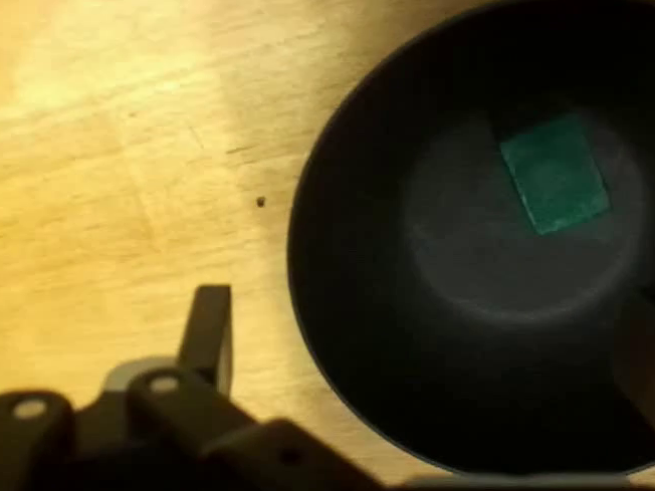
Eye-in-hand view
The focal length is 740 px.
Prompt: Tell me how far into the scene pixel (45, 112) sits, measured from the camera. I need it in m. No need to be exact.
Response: 0.33 m

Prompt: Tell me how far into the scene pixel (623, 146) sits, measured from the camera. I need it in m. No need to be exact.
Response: 0.30 m

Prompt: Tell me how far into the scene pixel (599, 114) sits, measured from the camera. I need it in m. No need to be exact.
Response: 0.30 m

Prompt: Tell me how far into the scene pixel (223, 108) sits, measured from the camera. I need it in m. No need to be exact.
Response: 0.31 m

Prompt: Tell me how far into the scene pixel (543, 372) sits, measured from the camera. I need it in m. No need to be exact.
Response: 0.31 m

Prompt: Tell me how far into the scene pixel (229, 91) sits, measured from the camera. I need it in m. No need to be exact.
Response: 0.31 m

